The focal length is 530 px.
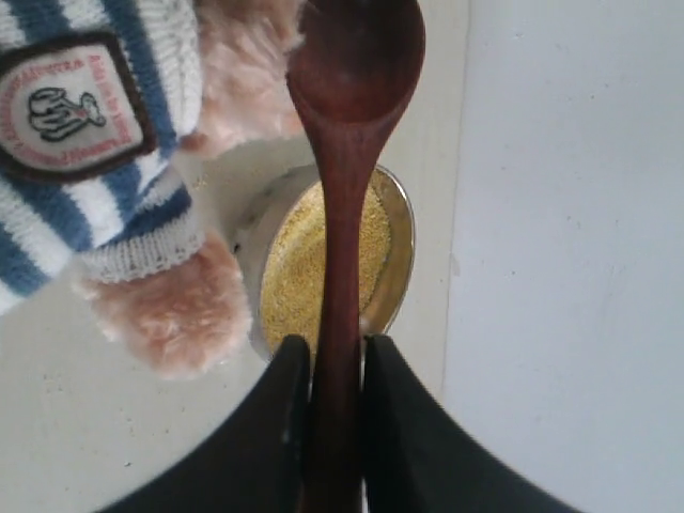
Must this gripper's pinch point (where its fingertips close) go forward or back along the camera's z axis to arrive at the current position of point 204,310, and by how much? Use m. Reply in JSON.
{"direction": "forward", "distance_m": 0.056}

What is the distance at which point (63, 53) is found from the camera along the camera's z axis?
0.118 metres

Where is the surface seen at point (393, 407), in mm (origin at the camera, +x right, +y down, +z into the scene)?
(9, 29, 86)

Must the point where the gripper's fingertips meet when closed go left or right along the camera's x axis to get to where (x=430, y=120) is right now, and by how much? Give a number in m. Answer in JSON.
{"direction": "right", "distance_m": 0.077}

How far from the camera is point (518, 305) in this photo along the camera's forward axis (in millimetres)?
501

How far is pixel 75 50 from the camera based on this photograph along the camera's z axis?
0.119 m

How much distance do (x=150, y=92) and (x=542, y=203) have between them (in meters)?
0.391

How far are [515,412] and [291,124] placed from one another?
18.85 inches

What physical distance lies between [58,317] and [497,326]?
399 mm

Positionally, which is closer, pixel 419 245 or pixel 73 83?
pixel 73 83

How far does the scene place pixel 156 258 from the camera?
0.167 metres

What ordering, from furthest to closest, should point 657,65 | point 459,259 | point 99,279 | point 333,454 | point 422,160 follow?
point 459,259
point 422,160
point 657,65
point 99,279
point 333,454

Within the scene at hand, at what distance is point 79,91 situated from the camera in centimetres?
12.3

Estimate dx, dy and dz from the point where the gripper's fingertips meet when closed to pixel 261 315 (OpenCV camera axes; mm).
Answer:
(-41, 11, 155)

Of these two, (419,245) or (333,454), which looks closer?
(333,454)

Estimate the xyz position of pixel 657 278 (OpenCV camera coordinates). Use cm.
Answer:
(24.2, 3.5, 40.5)

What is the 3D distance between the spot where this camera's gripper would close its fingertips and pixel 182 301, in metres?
0.073

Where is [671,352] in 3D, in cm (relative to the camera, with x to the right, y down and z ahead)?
(25.7, 9.2, 41.1)

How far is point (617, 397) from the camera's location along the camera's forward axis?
45.4cm

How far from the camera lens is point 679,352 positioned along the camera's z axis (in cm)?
40.7

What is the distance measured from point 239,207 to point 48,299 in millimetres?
114

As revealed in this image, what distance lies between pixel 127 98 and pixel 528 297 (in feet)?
1.432

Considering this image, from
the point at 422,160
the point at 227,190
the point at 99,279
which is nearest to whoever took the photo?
the point at 99,279

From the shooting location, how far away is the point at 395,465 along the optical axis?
0.075 m

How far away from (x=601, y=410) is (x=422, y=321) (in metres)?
0.172

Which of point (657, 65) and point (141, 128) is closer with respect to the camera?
point (141, 128)

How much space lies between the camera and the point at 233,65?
0.136 m
